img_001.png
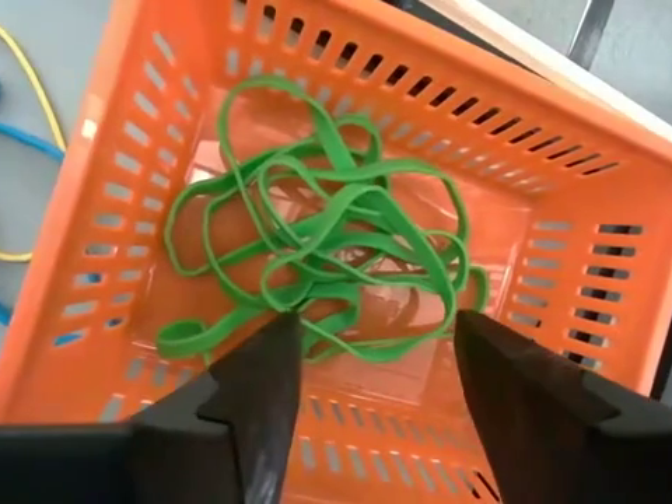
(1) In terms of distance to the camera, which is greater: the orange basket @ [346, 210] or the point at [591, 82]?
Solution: The more distant is the point at [591, 82].
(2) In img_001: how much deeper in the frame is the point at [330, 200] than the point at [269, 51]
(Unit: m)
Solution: Just about 0.021 meters.
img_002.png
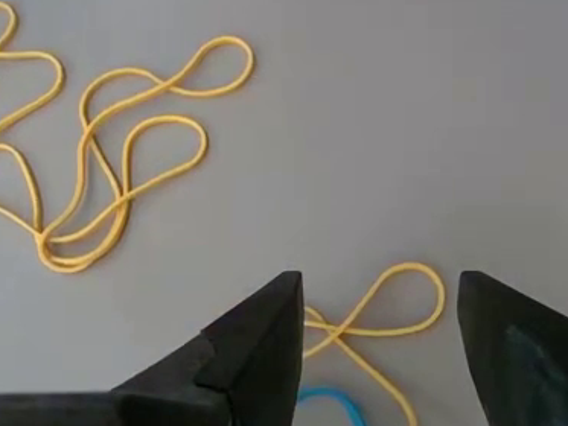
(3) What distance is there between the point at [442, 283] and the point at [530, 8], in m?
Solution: Straight line: 0.141 meters.
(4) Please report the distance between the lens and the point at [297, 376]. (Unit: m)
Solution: That's 0.097 meters.
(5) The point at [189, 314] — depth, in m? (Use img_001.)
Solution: Looks like 0.145 meters.
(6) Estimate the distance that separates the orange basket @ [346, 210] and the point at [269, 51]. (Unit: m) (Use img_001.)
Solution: About 0.051 meters, straight-line.
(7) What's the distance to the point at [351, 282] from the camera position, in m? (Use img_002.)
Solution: The depth is 0.191 meters.
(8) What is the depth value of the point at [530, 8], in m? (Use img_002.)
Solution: 0.221 meters from the camera.
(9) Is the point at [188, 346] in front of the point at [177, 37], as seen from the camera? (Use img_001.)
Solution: nope
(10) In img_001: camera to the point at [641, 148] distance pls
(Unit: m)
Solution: Approximately 0.120 meters.
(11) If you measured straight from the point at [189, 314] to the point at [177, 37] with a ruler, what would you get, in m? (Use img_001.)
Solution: My estimate is 0.081 meters.
